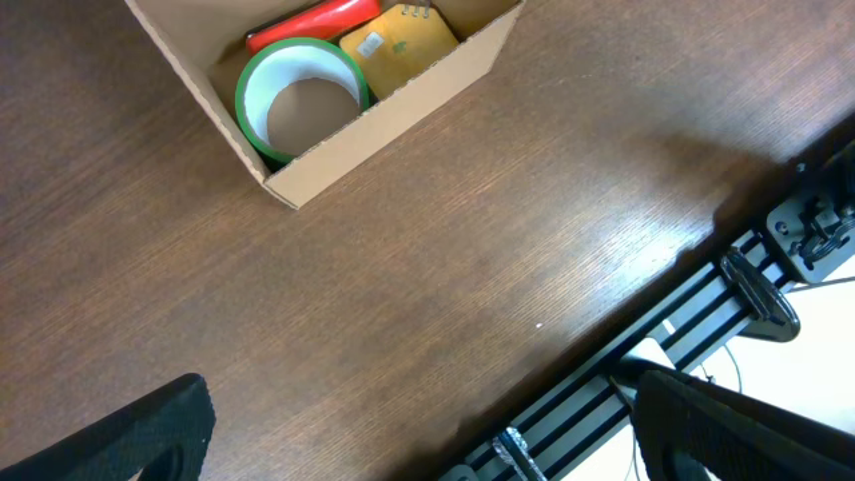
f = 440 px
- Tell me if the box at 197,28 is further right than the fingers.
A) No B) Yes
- A) No
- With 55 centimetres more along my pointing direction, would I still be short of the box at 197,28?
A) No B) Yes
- A) No
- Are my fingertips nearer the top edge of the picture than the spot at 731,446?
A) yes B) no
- A) yes
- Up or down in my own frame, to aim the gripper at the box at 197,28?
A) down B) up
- B) up
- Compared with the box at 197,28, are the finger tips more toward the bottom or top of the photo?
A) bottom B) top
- A) bottom
